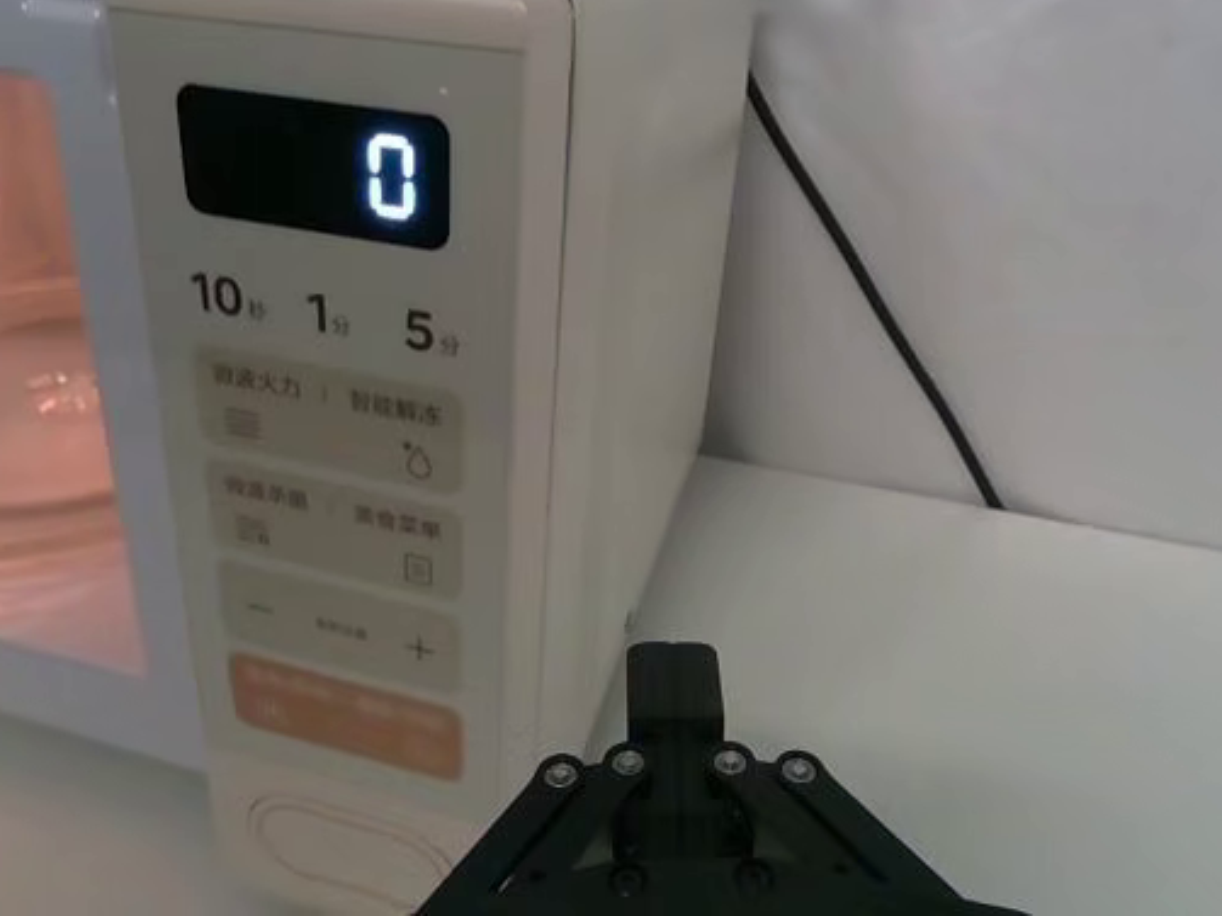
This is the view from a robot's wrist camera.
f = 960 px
How much jaw opening does the panel display require?
Answer:
24 millimetres
